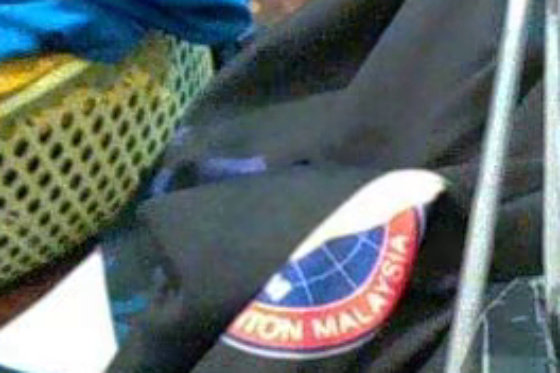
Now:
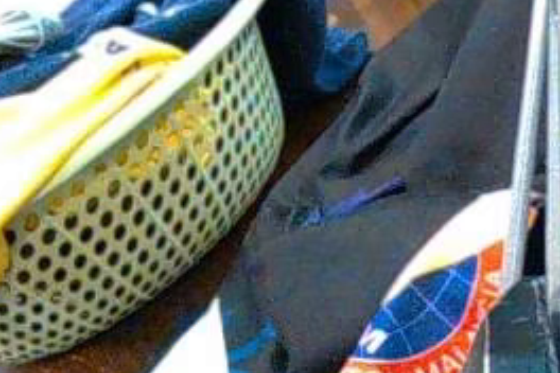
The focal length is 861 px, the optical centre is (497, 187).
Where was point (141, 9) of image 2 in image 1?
out of view
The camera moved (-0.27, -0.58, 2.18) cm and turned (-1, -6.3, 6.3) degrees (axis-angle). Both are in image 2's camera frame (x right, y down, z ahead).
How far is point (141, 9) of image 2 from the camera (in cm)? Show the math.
In image 1: out of view, so can't triangulate
Depth: about 47.8 cm
